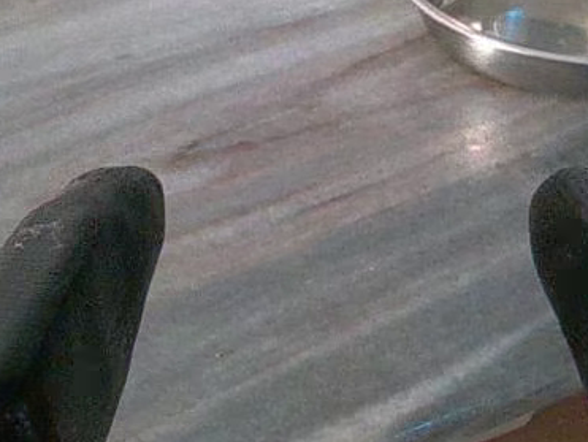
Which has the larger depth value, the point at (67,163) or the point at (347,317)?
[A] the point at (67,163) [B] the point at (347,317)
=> A
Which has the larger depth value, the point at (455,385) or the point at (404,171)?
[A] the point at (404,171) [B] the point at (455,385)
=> A
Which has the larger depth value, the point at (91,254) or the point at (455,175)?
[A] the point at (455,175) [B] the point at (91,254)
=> A
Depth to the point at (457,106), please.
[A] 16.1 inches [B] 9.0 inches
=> B
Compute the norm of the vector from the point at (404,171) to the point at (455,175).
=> 0.6 inches
